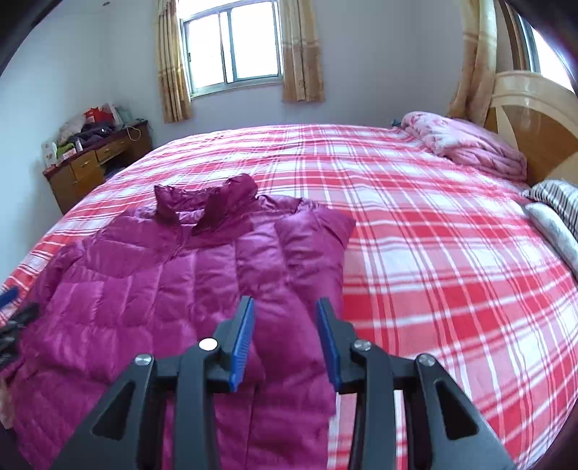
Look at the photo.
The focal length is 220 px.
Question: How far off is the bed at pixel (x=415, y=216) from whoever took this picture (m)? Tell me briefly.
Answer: Roughly 0.292 m.

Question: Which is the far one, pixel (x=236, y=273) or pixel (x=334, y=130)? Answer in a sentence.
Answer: Pixel (x=334, y=130) lies farther out.

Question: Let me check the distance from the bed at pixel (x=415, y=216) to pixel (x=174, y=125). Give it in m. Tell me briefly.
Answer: Roughly 2.224 m in a straight line.

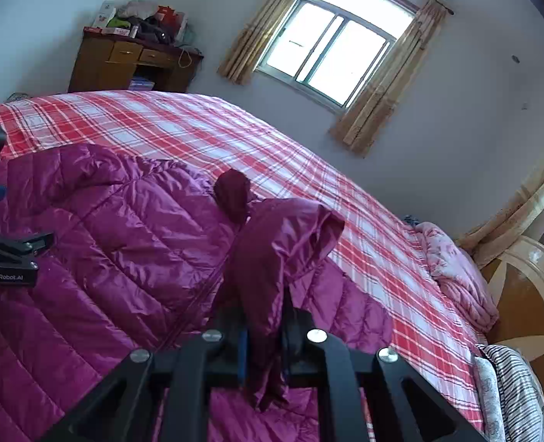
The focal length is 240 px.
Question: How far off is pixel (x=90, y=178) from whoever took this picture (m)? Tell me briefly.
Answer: Roughly 0.193 m.

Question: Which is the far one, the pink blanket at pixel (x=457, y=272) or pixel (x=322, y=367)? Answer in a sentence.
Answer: The pink blanket at pixel (x=457, y=272) lies farther out.

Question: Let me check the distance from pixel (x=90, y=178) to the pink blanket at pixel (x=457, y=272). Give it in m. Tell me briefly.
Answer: Roughly 0.999 m in a straight line.

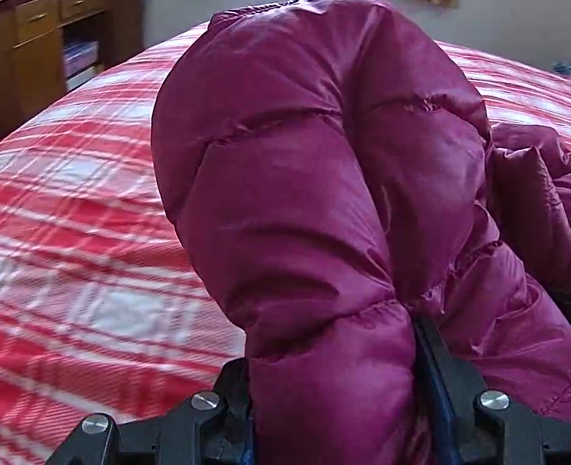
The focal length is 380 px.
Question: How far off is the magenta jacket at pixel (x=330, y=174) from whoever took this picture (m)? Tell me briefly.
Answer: Roughly 0.098 m.

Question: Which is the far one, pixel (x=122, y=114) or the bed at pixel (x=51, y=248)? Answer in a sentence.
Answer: Pixel (x=122, y=114) lies farther out.

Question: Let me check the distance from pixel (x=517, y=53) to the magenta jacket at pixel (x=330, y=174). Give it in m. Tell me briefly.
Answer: Roughly 2.126 m in a straight line.

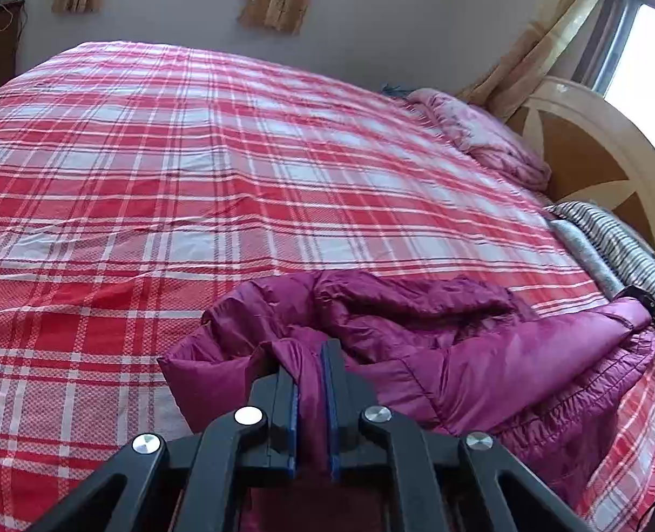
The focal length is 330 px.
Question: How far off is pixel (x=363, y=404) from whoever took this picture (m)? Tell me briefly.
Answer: Roughly 0.082 m.

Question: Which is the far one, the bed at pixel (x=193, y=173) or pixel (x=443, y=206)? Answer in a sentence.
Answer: Pixel (x=443, y=206) lies farther out.

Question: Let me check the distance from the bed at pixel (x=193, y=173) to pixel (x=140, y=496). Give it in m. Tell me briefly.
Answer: Roughly 0.407 m in a straight line.

